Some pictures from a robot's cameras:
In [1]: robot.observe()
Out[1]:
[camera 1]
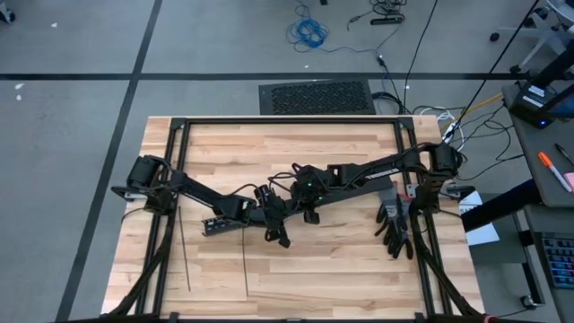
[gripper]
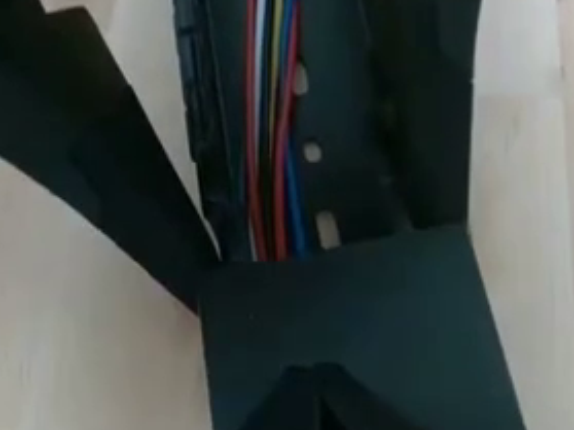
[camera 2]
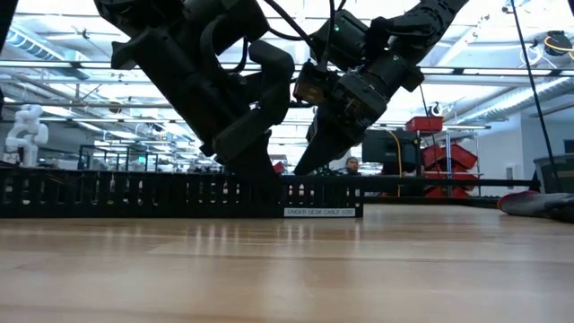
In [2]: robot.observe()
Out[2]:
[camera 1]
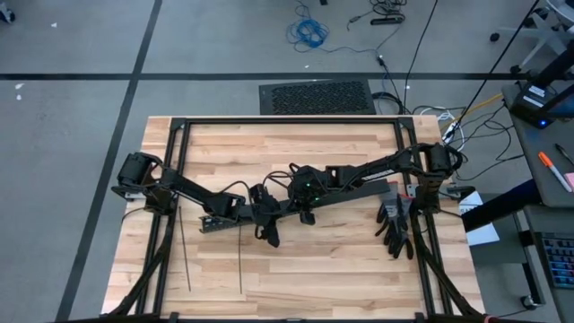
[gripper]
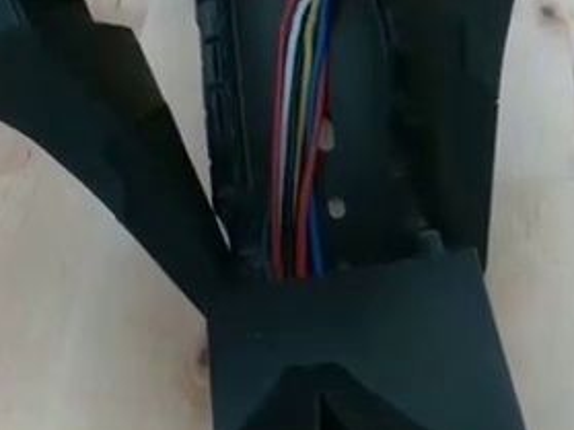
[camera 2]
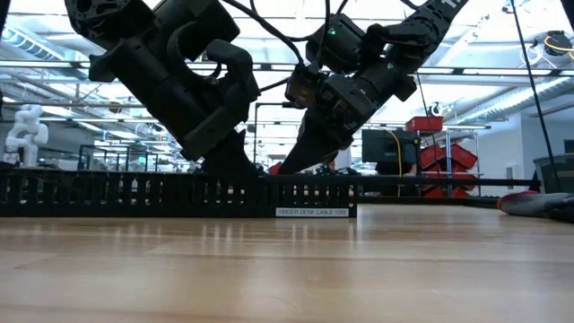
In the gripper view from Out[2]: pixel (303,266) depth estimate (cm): 13.2
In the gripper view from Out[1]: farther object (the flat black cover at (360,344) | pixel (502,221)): pixel (502,221)
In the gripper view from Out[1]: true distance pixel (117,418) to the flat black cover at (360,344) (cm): 5.7
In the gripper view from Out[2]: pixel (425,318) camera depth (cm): 11.9
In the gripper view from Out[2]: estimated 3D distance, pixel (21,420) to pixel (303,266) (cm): 7.6
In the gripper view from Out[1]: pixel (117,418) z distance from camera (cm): 14.1
